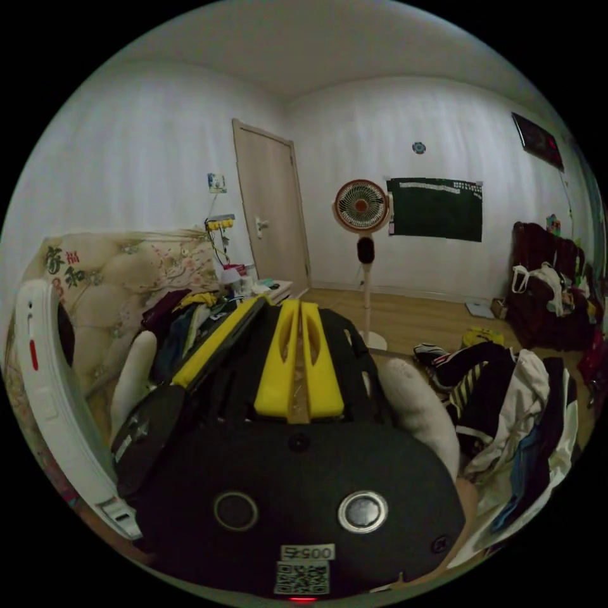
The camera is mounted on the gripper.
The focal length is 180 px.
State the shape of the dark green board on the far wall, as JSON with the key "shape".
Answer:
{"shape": "rectangular"}
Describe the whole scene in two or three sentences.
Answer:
A fisheye view shows a bedroom with pale walls, a closed door, a standing fan and a dark green board on the wall. A black and yellow gripper fills the foreground, with piles of clothes on both sides of it. A padded headboard with a floral pattern is on the left, and a dark seat with items draped over it is on the right.
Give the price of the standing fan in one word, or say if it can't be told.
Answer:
Unknown
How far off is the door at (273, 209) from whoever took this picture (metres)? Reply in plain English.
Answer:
About 2.22 m.
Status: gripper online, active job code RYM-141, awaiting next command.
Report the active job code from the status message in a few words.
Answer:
Job code RYM-141
